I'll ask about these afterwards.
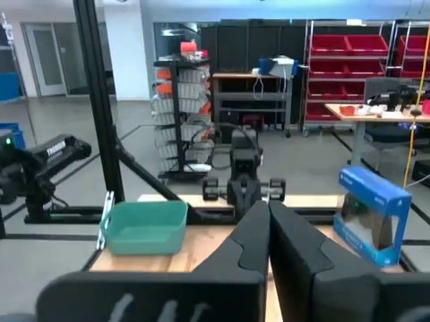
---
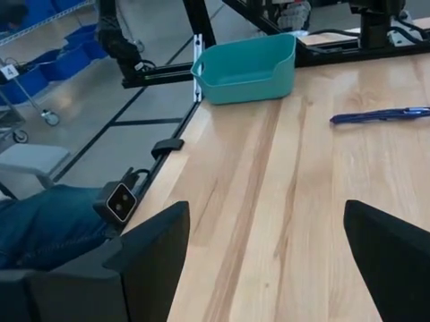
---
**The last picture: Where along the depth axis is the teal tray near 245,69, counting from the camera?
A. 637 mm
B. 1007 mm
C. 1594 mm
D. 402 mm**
A

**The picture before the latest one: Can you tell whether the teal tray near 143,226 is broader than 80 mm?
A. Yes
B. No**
A

